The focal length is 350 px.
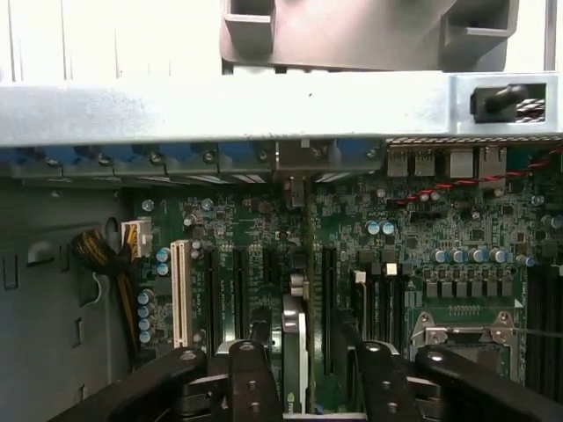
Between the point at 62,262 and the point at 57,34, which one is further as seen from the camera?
the point at 57,34

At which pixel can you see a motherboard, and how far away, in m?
(397,238), 0.240 m

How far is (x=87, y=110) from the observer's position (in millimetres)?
89

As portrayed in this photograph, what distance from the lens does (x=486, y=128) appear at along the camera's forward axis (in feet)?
0.297

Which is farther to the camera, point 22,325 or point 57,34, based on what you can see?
point 57,34

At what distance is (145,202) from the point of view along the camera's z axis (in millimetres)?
240

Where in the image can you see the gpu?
[294,352]

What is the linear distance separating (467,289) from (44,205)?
0.258 m

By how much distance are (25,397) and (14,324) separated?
1.34 inches

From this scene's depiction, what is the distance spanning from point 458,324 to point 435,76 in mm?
208

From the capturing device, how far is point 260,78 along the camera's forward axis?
0.089 metres

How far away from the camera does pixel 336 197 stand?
24.0cm

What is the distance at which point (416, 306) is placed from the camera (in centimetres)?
24.1

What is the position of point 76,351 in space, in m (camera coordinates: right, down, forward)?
(-0.111, 0.074, 0.186)

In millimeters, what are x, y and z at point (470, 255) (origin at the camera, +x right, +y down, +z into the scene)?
(130, 28, 236)

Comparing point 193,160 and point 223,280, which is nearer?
point 193,160

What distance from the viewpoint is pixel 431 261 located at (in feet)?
0.787

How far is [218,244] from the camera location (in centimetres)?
24.2

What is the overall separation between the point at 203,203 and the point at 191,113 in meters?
0.154
